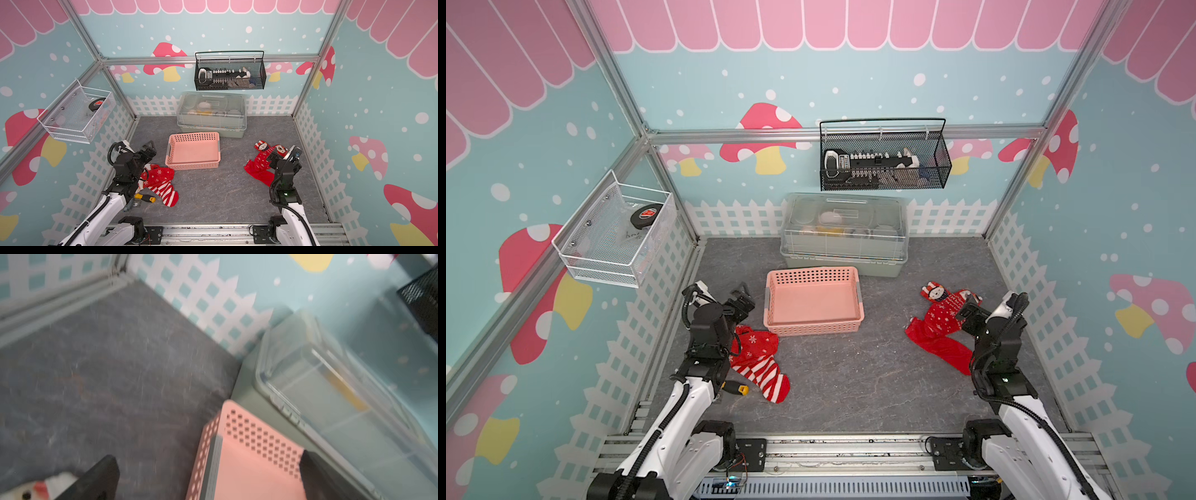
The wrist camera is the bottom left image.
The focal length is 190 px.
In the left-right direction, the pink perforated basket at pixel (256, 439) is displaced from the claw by 88 millimeters to the right.
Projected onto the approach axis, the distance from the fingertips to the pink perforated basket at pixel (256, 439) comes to 180 millimeters.
